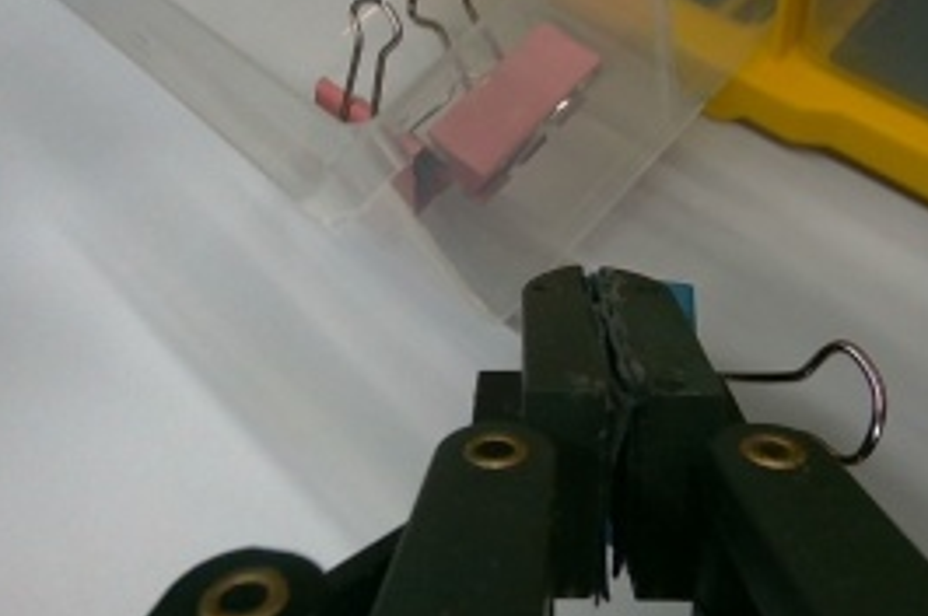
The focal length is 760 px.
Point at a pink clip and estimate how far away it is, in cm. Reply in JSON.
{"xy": [495, 120], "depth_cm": 13.3}
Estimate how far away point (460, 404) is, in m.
0.196
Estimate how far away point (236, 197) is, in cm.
24.7
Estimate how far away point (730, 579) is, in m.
0.069
